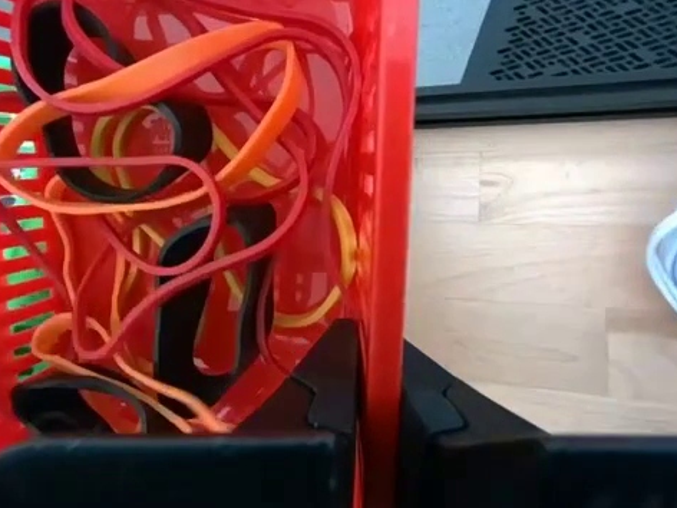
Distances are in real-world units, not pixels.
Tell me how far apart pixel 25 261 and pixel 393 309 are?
16.0 centimetres

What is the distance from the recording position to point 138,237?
148 mm

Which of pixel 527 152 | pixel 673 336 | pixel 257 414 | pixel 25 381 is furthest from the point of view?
pixel 527 152

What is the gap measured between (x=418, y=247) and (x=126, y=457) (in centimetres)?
27.3

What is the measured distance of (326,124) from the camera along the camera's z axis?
0.144 m

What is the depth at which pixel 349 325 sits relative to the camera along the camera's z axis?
0.100m

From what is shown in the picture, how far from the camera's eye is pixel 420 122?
0.313m

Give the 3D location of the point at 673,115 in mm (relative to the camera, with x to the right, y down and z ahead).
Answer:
(190, -79, 273)

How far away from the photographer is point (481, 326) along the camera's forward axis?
0.277 metres

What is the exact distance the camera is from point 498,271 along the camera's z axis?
28.2 cm

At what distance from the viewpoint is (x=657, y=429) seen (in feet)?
0.801

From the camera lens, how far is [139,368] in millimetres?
146

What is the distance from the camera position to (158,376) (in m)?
0.137

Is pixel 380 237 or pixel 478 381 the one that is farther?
pixel 478 381

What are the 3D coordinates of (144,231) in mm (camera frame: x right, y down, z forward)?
(-64, -7, 147)

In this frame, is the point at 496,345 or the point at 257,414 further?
the point at 496,345

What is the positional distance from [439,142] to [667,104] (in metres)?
0.124

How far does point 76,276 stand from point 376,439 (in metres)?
0.137

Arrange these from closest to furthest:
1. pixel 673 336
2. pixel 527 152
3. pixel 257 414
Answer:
pixel 257 414
pixel 673 336
pixel 527 152

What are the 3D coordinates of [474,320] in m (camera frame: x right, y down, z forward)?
(0.080, 0.040, 0.279)

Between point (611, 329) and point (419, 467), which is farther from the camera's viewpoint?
point (611, 329)

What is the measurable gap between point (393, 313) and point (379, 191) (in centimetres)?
1.8

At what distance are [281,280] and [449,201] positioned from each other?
17.3cm
